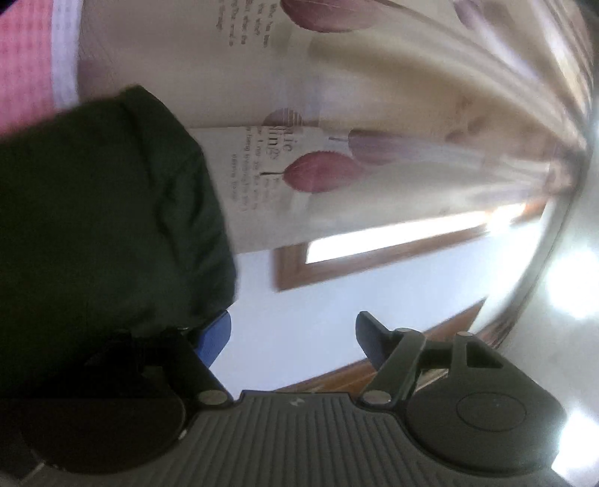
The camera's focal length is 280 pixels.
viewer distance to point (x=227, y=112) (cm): 37.7
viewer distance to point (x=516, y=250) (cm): 119.5
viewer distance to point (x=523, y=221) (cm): 108.3
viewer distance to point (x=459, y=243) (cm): 85.8
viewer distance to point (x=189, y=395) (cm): 6.1
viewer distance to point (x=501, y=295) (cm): 141.8
